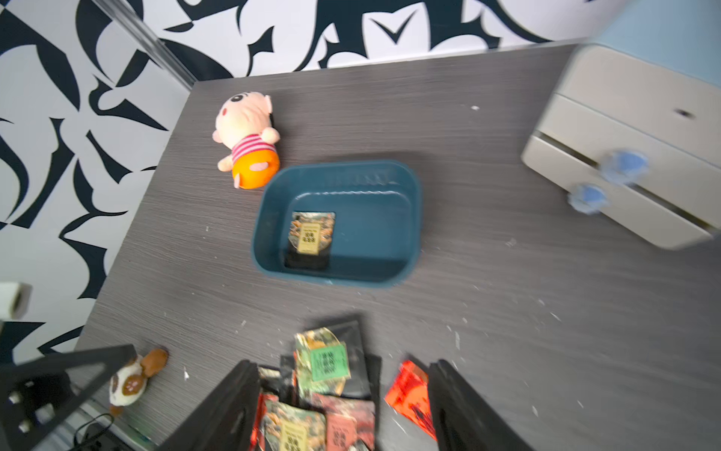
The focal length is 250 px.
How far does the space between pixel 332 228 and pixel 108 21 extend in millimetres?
697

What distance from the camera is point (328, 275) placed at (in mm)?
389

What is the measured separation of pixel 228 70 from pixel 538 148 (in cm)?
72.7

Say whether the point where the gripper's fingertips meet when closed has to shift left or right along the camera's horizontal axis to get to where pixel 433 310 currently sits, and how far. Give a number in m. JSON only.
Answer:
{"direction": "right", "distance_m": 0.108}

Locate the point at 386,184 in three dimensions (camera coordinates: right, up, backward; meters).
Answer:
(0.056, 0.061, -0.394)

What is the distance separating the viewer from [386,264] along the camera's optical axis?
14.46 inches

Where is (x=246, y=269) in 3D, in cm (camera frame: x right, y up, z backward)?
(-18.9, -7.3, -45.7)

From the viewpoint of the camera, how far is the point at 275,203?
42.0cm

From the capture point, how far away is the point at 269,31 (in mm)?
542

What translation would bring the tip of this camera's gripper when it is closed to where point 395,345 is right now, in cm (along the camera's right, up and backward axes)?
(5.9, -9.7, -24.0)

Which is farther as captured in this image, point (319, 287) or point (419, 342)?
point (319, 287)

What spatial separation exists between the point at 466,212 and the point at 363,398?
0.264 m

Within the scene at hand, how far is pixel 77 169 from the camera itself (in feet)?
1.813

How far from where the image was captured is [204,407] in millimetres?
64

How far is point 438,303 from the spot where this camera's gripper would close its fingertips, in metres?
0.268

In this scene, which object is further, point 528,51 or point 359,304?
point 528,51

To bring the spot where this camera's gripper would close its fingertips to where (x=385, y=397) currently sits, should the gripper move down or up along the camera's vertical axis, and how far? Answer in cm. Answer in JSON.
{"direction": "down", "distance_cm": 14.7}

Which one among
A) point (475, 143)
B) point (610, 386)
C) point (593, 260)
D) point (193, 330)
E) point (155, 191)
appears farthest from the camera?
point (155, 191)

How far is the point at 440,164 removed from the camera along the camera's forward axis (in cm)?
39.2

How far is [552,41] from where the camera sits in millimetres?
407

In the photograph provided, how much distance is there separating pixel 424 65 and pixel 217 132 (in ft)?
1.397

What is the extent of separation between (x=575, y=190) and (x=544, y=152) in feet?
0.180

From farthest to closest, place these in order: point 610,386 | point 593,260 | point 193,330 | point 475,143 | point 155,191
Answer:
point 155,191 → point 193,330 → point 475,143 → point 593,260 → point 610,386

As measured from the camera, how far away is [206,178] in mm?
578

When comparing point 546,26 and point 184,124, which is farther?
point 184,124

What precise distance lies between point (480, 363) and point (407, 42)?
509 mm

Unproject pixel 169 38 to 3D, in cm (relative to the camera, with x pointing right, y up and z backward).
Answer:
(-45.4, 44.0, -63.3)
